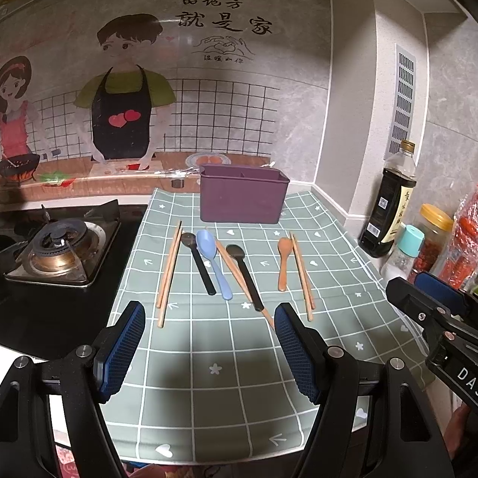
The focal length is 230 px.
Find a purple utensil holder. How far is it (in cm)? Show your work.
Location: (233, 193)
Edge pixels: (200, 192), (285, 195)
Span in pixels = √((285 - 200)² + (195 - 192)²) = 85 px
Actual span ≈ 18.1 cm
Distance = focal length · actual span / span in pixels = 230 · 18.1 / 85 = 49.0 cm
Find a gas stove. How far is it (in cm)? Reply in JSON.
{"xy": [33, 282], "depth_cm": 30.1}
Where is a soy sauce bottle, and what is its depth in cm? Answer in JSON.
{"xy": [398, 182], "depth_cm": 32.5}
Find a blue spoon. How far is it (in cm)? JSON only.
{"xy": [206, 244], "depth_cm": 40.8}
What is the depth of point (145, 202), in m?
0.57
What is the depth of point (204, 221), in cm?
50.2
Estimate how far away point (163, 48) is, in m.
0.40
